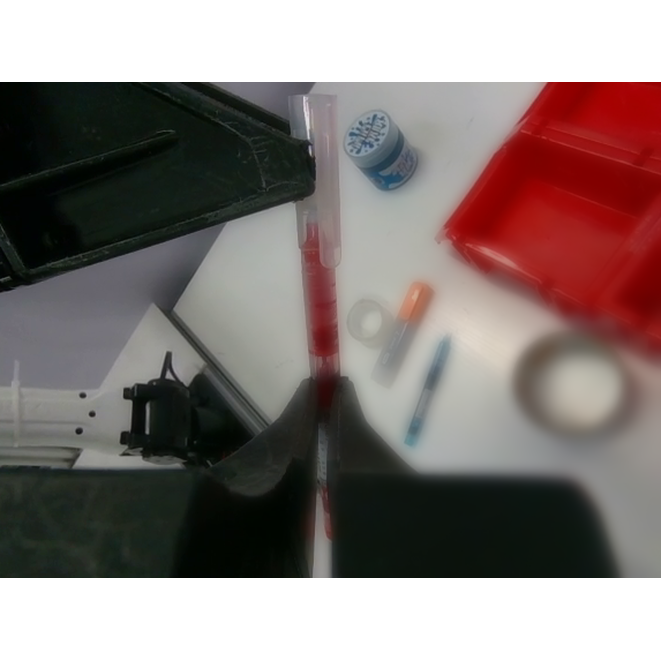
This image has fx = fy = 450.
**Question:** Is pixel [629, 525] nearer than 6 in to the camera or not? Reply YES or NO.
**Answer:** NO

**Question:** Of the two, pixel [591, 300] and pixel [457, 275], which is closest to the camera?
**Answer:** pixel [591, 300]

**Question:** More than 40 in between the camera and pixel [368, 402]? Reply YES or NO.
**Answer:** NO

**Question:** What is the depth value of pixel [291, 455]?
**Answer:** 3.4 in

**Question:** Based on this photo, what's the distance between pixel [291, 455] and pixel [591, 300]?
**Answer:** 12.4 in

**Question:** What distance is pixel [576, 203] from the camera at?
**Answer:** 16.7 in

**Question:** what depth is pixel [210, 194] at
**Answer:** 4.6 in

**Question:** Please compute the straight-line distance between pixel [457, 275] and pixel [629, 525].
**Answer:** 10.6 in

